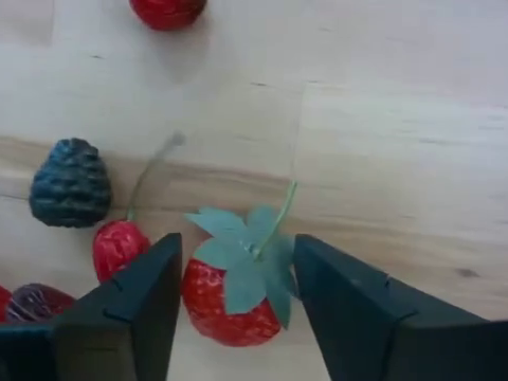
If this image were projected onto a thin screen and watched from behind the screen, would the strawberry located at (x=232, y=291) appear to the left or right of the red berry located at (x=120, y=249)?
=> left
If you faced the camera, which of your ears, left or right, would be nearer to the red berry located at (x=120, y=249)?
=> right
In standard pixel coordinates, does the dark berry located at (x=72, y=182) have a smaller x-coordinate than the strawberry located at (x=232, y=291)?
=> yes
